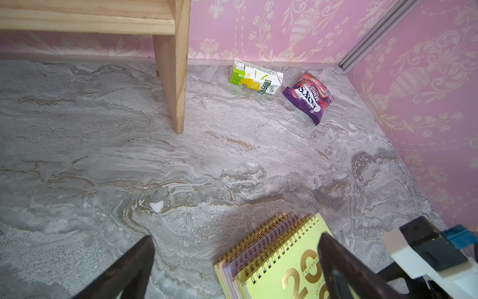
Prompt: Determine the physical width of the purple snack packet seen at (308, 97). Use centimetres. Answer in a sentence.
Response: The width of the purple snack packet seen at (308, 97) is 11.4 centimetres.

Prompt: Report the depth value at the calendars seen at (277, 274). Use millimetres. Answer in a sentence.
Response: The calendars seen at (277, 274) is at a depth of 209 millimetres.

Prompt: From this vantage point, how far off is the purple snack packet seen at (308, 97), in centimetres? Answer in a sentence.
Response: From where the picture was taken, the purple snack packet seen at (308, 97) is about 47.6 centimetres away.

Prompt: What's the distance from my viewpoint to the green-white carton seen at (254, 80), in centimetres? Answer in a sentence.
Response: Along the camera's viewing axis, the green-white carton seen at (254, 80) is 43.4 centimetres out.

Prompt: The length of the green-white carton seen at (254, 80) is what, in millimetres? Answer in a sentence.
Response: The estimate for the length of the green-white carton seen at (254, 80) is 133 millimetres.

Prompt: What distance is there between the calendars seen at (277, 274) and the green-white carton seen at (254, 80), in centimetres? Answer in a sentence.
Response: The straight-line distance between the calendars seen at (277, 274) and the green-white carton seen at (254, 80) is 38.3 centimetres.

